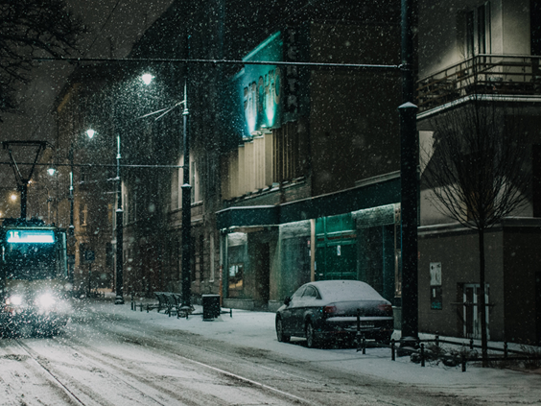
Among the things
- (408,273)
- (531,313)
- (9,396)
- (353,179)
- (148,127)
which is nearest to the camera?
(9,396)

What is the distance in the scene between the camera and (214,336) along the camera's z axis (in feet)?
79.2

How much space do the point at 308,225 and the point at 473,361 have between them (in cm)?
1760

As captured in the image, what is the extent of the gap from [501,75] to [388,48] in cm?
1221

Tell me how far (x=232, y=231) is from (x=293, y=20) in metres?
10.2

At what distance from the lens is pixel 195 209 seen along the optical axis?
163 feet

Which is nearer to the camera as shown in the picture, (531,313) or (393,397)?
(393,397)

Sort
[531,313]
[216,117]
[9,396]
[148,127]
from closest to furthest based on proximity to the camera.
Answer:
[9,396] < [531,313] < [216,117] < [148,127]

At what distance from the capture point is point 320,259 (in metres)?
32.4

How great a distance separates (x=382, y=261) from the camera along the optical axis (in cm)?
2750

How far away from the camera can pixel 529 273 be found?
2137 centimetres

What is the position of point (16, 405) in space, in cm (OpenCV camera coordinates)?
(-324, 259, 1082)

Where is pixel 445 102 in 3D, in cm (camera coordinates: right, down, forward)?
(455, -262, 2271)

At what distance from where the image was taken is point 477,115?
17586 mm

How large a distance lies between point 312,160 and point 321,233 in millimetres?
2809

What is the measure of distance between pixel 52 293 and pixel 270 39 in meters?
16.4

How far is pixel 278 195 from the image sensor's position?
36.8 meters

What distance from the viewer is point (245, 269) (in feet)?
130

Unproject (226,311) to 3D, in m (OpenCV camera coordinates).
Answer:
(-1.86, 4.63, 36.59)

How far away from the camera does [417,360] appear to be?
1635 centimetres

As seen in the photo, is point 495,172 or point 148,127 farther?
point 148,127

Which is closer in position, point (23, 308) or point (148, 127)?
point (23, 308)

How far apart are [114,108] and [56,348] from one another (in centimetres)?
5433
